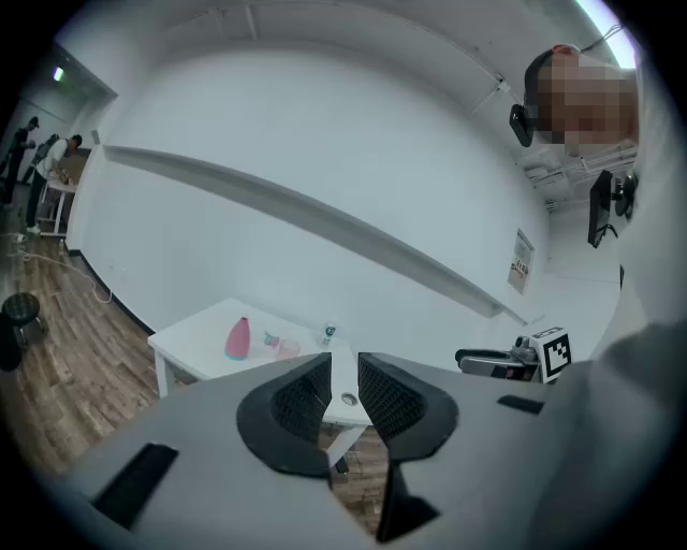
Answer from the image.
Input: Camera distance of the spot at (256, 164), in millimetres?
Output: 776 mm
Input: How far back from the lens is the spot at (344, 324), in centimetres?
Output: 106.7 cm
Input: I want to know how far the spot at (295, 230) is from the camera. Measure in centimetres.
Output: 99.4 cm
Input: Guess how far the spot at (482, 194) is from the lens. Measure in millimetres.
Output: 1020 mm
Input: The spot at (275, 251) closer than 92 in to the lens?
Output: Yes
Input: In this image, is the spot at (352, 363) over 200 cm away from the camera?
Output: No
